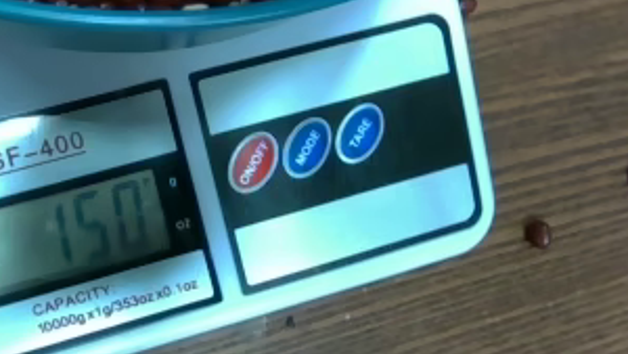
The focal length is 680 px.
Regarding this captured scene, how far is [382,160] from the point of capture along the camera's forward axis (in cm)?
18.0

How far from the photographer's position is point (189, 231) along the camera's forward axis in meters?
0.164

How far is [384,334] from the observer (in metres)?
0.195

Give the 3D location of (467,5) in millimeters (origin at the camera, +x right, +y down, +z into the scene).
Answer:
(42, -48, 210)

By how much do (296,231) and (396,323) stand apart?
4.6 centimetres

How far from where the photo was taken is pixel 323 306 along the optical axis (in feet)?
0.624

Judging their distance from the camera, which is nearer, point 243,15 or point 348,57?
point 243,15

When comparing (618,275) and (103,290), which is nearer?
(103,290)

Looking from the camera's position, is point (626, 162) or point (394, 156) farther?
point (626, 162)

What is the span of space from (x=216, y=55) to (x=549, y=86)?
0.106 m

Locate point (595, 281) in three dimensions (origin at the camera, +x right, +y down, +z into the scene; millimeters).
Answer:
(82, 32, 218)

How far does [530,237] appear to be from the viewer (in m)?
0.211

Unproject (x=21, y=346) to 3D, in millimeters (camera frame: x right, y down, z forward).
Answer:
(-69, 40, 149)

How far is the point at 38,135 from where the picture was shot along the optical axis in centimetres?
15.1

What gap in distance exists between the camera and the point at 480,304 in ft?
0.674

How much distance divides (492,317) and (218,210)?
0.296ft

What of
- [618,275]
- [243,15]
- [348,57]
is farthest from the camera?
[618,275]

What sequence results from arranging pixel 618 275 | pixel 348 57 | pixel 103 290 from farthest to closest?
1. pixel 618 275
2. pixel 348 57
3. pixel 103 290

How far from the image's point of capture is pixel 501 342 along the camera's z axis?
0.206 m

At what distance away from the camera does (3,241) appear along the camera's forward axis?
5.83 inches

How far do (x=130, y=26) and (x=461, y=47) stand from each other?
0.407 ft

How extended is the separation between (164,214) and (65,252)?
2.5 cm

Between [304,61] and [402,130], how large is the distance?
0.031 meters
